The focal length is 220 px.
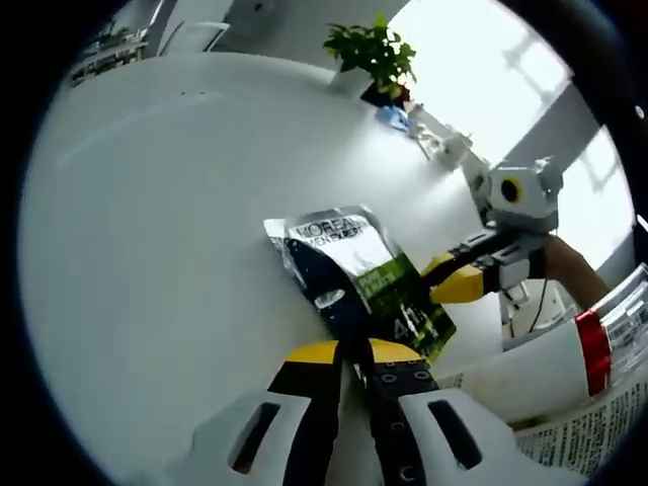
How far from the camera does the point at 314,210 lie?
0.606 feet

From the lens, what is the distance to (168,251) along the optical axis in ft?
0.322

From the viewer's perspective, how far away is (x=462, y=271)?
0.156 meters

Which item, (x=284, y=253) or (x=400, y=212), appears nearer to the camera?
(x=284, y=253)

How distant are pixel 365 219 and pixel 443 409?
0.179m

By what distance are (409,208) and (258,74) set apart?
529mm

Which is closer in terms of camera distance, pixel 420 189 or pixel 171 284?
pixel 171 284

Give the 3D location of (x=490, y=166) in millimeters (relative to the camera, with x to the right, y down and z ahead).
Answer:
(1486, -842, 1705)

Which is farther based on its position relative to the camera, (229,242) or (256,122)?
(256,122)

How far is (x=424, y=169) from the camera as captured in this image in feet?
1.580

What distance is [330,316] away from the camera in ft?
0.425

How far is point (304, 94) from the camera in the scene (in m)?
0.409

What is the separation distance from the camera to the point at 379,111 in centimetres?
65.5

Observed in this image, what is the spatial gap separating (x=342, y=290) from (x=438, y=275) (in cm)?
10.6

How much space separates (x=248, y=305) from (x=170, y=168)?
0.451ft

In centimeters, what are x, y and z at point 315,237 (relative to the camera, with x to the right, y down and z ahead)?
(-2.2, -0.9, 16.1)

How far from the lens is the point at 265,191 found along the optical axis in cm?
16.8
